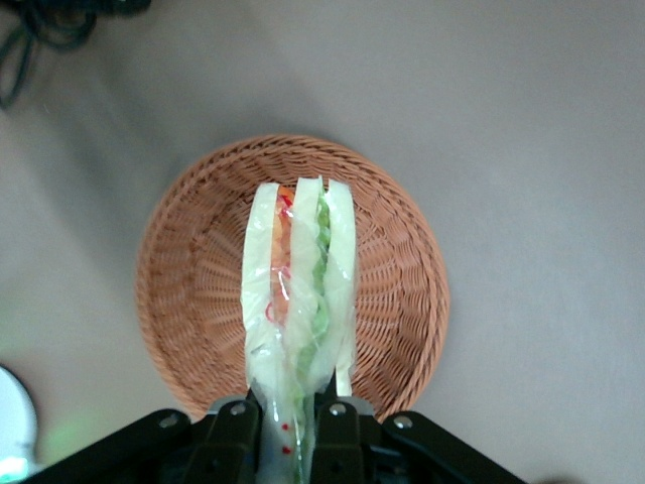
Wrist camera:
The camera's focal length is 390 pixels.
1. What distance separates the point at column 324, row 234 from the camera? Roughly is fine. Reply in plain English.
In this image, the depth of the point at column 324, row 234 is roughly 138mm.
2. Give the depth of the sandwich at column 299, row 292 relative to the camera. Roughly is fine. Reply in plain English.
The estimated depth of the sandwich at column 299, row 292 from the camera is 129mm.
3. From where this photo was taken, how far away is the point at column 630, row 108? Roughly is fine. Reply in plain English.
From the lens, the point at column 630, row 108 is about 318mm away.
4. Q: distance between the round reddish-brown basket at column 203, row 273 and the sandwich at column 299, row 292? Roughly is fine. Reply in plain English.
In the real scene, the round reddish-brown basket at column 203, row 273 and the sandwich at column 299, row 292 are separated by 301mm, point to point.
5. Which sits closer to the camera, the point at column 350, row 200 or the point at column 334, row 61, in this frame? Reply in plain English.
For the point at column 350, row 200 versus the point at column 334, row 61, closer to the camera is the point at column 350, row 200.
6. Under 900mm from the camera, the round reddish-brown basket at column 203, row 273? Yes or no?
Yes
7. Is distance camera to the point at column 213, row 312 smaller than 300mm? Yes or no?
No
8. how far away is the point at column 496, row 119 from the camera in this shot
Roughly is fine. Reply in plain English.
The depth of the point at column 496, row 119 is 340mm.
